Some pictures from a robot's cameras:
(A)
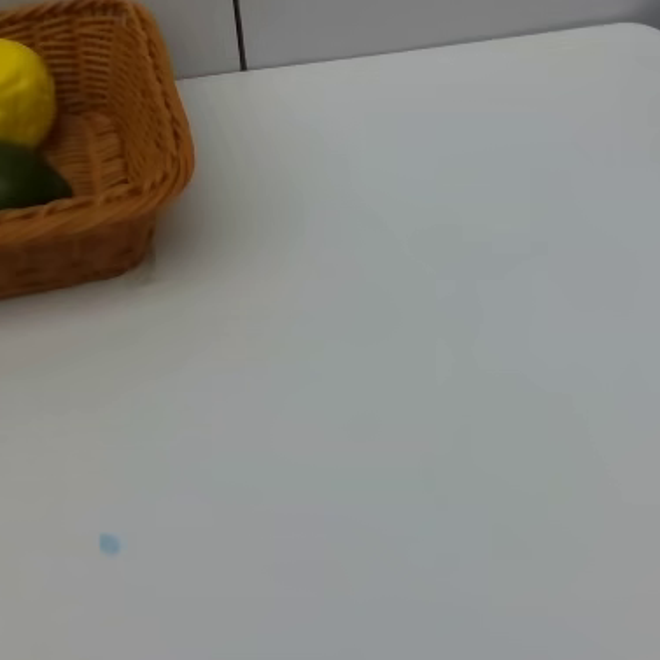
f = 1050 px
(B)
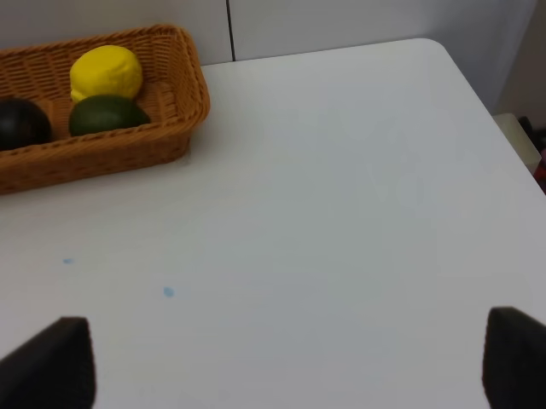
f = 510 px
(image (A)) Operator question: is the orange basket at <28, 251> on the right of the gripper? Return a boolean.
false

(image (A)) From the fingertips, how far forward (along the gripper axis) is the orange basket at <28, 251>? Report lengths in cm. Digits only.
37.3

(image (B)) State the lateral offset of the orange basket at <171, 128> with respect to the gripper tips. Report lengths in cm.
9.4 left

